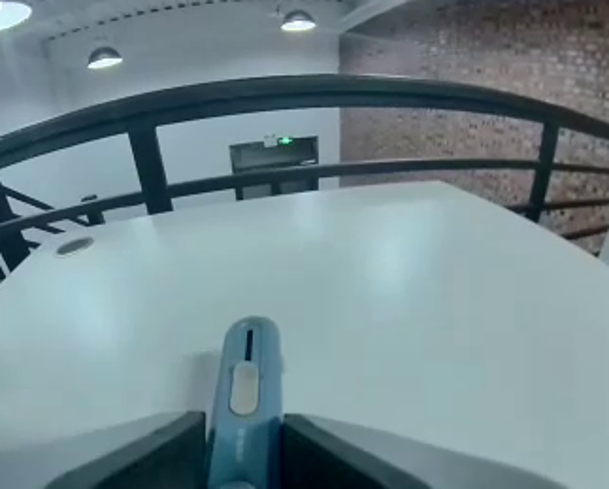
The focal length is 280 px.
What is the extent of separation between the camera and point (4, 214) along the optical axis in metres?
0.95

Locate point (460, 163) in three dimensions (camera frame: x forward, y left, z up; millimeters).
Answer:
(835, -476, 246)

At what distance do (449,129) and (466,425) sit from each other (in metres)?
4.01

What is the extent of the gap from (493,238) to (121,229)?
0.54m

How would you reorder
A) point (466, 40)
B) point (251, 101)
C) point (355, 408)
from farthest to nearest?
point (466, 40), point (251, 101), point (355, 408)

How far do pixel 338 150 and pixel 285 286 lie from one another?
6032 mm

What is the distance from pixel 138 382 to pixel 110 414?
29 mm

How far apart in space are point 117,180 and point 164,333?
17.463ft

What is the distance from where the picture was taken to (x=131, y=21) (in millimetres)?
3475

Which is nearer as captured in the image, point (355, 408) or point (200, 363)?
point (355, 408)

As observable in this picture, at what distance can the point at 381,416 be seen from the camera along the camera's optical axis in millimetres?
145

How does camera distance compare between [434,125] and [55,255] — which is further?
[434,125]

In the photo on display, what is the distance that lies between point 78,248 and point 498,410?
0.50 m

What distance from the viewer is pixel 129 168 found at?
433.7cm

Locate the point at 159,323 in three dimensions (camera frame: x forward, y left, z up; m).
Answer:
(0.207, 0.117, -0.065)

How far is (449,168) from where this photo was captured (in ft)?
2.70

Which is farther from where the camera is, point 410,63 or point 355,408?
point 410,63

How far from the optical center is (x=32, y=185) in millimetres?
3096

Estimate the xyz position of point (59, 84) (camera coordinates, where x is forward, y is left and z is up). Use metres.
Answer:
(3.430, 3.951, 2.874)

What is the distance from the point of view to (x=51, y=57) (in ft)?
10.45

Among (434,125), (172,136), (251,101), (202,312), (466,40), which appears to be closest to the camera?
(202,312)

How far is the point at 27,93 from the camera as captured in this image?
283.6 centimetres

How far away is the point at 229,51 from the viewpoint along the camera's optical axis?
4.27 meters
